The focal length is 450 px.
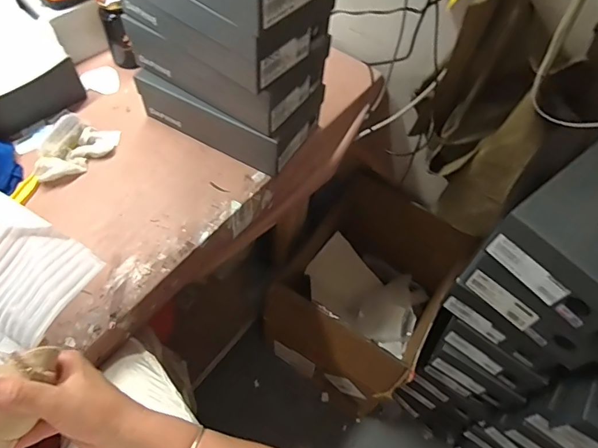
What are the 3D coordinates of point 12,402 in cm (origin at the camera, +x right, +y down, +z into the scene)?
(-21.5, 13.4, 31.9)

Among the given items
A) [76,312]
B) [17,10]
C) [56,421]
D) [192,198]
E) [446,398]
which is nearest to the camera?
[56,421]

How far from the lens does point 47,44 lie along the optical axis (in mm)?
791

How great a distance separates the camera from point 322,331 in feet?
3.371

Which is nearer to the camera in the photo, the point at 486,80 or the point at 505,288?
the point at 505,288

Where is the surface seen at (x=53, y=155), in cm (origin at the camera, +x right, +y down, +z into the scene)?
(-43.0, -12.0, 75.7)

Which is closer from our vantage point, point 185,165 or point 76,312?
point 76,312

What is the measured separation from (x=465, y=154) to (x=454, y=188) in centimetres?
7.1

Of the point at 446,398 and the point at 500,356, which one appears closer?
the point at 500,356

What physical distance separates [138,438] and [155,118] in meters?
0.630

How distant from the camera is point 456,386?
3.293ft

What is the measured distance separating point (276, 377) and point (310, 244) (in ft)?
1.333

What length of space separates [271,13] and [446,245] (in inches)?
44.16

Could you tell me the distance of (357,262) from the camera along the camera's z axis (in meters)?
1.306

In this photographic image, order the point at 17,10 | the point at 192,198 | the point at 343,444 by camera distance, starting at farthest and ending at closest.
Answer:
1. the point at 343,444
2. the point at 17,10
3. the point at 192,198

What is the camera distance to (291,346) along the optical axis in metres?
1.189

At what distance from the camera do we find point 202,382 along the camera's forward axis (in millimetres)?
1166

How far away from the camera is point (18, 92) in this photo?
2.465ft

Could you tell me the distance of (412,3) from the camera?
77.4 cm

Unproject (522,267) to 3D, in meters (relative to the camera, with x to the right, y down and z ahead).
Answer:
(0.281, 0.056, 0.607)

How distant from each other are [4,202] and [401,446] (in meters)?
1.084

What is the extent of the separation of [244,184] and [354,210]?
0.845 meters

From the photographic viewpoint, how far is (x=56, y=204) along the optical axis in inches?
28.87
